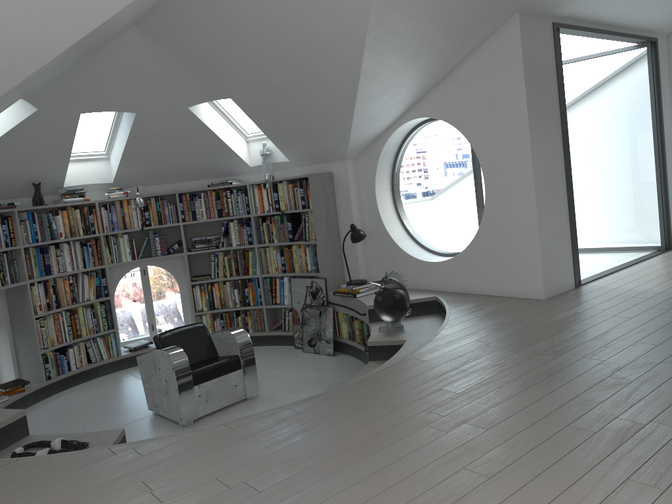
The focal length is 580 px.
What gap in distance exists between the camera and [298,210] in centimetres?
680

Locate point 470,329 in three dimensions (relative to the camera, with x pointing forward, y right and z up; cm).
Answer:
(439, 102, -72)

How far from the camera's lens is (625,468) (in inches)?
87.6

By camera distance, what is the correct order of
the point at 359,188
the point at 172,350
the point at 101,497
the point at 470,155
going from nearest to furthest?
the point at 101,497 < the point at 172,350 < the point at 359,188 < the point at 470,155

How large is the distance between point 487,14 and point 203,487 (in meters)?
4.04

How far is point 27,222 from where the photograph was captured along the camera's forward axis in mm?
6230

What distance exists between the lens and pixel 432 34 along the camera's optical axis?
15.3ft

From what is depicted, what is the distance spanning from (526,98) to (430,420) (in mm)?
3124

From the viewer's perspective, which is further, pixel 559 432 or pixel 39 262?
pixel 39 262

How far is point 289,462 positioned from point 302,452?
99mm

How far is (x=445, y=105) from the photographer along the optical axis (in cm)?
556

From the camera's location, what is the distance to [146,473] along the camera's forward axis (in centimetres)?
267

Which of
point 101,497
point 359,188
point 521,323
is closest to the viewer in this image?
point 101,497

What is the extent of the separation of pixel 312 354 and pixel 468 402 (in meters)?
3.84

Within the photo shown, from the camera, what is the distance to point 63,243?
264 inches

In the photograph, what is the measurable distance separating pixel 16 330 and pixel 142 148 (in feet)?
7.91

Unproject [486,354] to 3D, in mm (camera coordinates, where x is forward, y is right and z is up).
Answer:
(3766, 975, -778)

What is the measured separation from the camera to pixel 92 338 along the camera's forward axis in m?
6.81

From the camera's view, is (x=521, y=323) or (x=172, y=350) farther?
(x=172, y=350)

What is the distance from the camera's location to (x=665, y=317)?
4.11m

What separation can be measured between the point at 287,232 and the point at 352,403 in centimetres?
398

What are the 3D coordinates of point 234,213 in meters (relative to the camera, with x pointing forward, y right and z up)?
(7.25, -1.26, 0.26)
